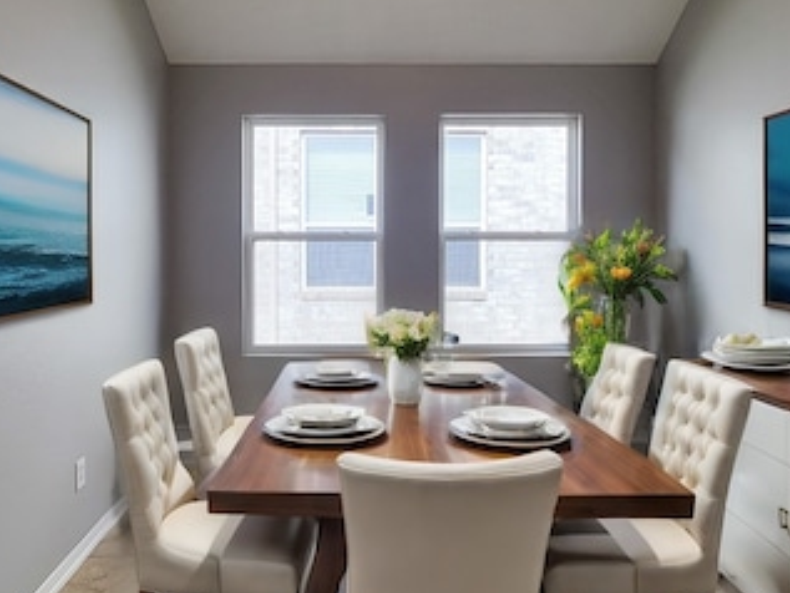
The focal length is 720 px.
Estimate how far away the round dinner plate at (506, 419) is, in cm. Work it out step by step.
Endpoints: (467, 419), (549, 419)
Real span ≈ 23.3 cm
Apparent span = 549 - 467 = 82 px
Distance from the camera = focal length × real span / apparent span = 720 × 23.3 / 82 = 204.6 cm
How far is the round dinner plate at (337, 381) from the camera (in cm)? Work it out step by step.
Endpoints: (294, 384), (379, 380)
Real span ≈ 32.2 cm
Apparent span = √((379 - 294)² + (384 - 380)²) = 85 px
Distance from the camera = focal length × real span / apparent span = 720 × 32.2 / 85 = 272.8 cm
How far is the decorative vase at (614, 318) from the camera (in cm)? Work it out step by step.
Endpoints: (616, 299), (618, 343)
Real span ≈ 24.2 cm
Apparent span = √((618 - 616)² + (343 - 299)²) = 44 px
Distance from the camera = focal length × real span / apparent span = 720 × 24.2 / 44 = 396.0 cm
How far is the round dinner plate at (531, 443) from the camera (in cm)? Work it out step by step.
Endpoints: (448, 431), (571, 439)
Real span ≈ 33.1 cm
Apparent span = √((571 - 448)² + (439 - 431)²) = 123 px
Distance from the camera = focal length × real span / apparent span = 720 × 33.1 / 123 = 193.8 cm
